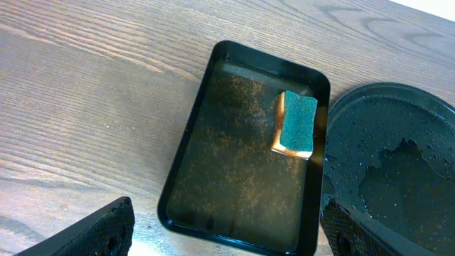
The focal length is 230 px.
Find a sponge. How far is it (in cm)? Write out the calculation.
Position in the image: (296, 107)
Edges: (291, 156), (298, 95)
Size in the image = sqrt((298 - 291)**2 + (156 - 95)**2) = 61 px
True size ~ 9.2 cm
Distance from the camera = focal length * true size / size in the image = 230 * 9.2 / 61 = 34.7 cm
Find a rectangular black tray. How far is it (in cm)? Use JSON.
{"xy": [240, 198], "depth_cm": 29.9}
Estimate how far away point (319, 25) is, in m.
0.45
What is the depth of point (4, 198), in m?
0.26
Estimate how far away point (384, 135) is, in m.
0.38
